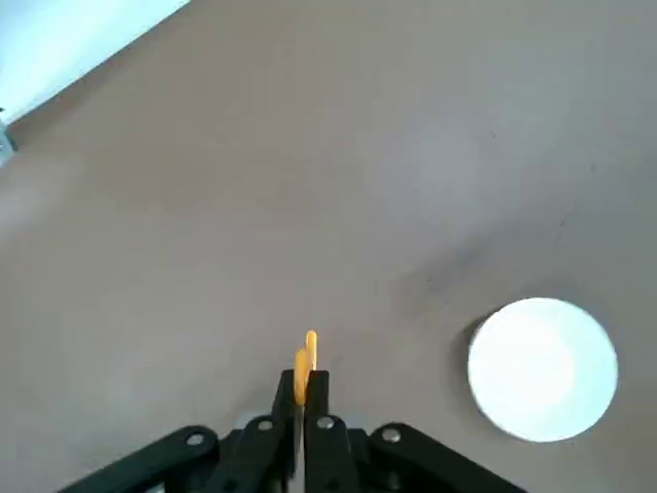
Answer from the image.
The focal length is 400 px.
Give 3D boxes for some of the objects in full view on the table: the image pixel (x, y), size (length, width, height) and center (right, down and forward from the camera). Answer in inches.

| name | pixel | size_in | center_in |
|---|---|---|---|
| white round lid | [540, 369] | [4.7, 4.6, 1.8] | [7.2, 4.2, 14.0] |

